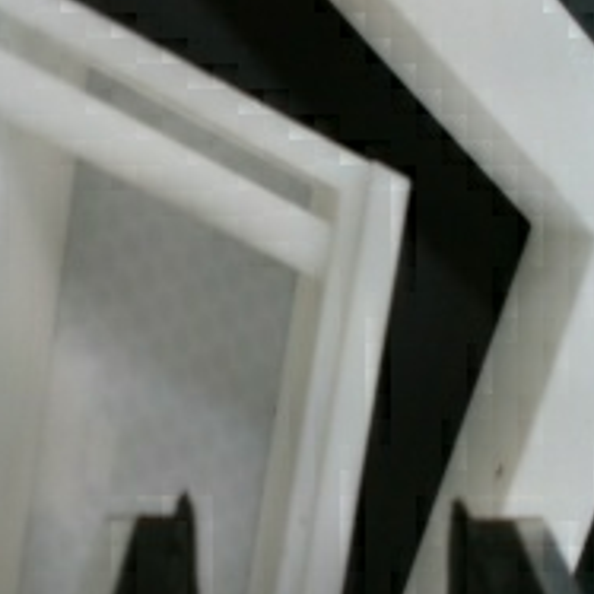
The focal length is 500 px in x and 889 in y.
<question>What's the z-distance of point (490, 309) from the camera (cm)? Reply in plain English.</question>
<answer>I'd say 14.6 centimeters.</answer>
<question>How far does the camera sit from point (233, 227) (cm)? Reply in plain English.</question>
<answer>Approximately 8.9 centimeters.</answer>
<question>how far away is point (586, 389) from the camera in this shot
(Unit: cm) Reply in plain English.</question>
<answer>Somewhere near 11.9 centimeters.</answer>
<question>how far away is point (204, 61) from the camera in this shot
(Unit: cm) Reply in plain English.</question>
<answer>Maybe 13.6 centimeters.</answer>
